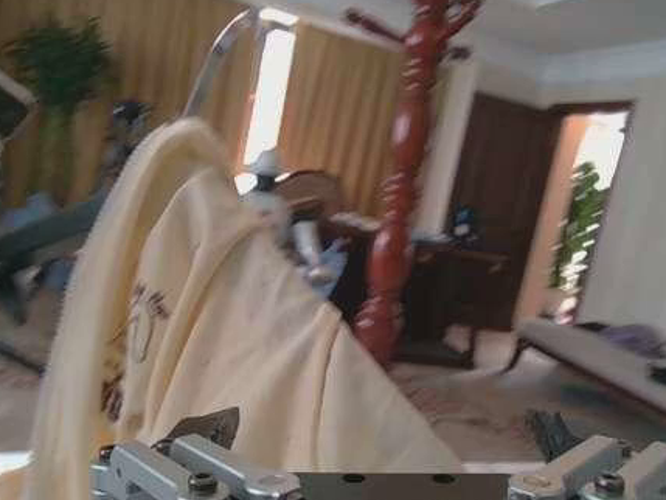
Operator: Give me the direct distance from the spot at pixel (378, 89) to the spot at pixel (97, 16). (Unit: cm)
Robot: 236.1 cm
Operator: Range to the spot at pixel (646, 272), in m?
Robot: 4.136 m
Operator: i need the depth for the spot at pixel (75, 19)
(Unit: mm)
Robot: 4512 mm
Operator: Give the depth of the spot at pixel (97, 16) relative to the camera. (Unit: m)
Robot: 4.564 m
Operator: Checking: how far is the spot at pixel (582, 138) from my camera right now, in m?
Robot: 5.151 m
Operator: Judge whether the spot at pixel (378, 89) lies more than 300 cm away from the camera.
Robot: Yes
